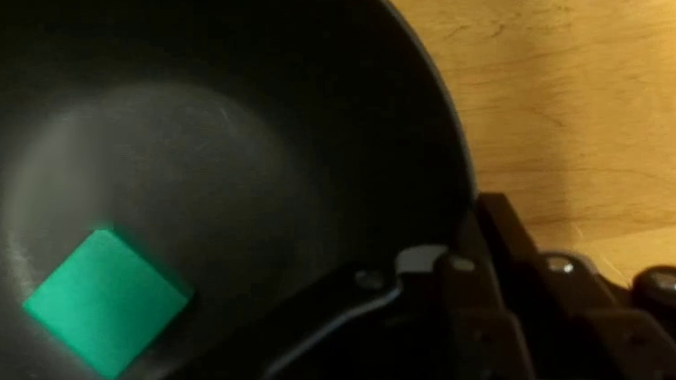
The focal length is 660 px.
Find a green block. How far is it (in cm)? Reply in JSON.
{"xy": [109, 303], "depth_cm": 20.2}
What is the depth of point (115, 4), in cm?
18.2
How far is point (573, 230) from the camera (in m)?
0.239
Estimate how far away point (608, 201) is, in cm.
24.2
